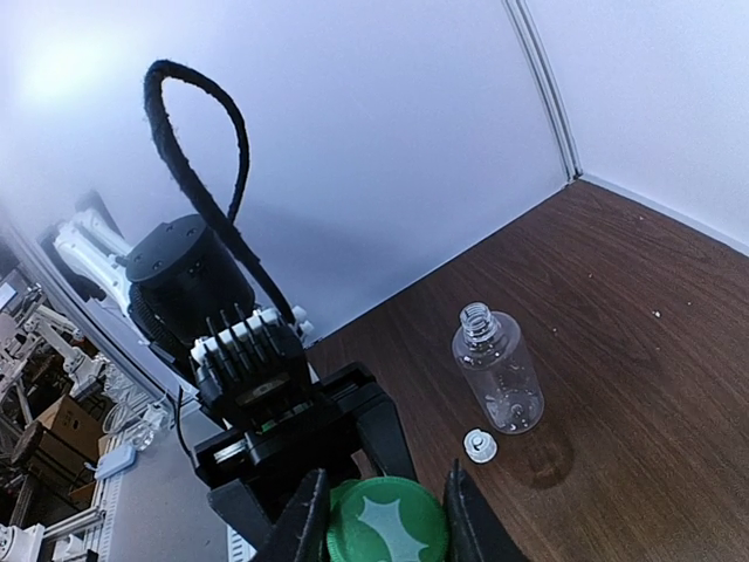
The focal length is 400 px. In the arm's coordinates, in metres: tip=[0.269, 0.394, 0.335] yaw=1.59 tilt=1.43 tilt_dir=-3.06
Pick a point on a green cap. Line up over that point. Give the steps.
Green cap: at (386, 520)
Spot straight below the gripper: below the image
Gap right in the image ≈ 0.004 m
Gap up in the image ≈ -0.012 m, ignoring height (the point only appears above the landing spot because of the viewpoint)
Image right, in the arm's axes = (cos(yaw), sin(yaw)) = (cos(1.59), sin(1.59)) = (-0.019, 1.000)
Image up, in the arm's axes = (-sin(yaw), cos(yaw)) = (-1.000, -0.019)
Move = gap right × image right + gap up × image up = 0.004 × (-0.019, 1.000) + (-0.012) × (-1.000, -0.019) = (0.012, 0.004) m
Target = tip + move = (0.269, 0.394) + (0.012, 0.004) = (0.281, 0.398) m
Length of the move = √(0.012² + 0.004²) = 0.013 m
Lined up to begin with (within 0.02 m)? 0.013 < 0.02, so yes
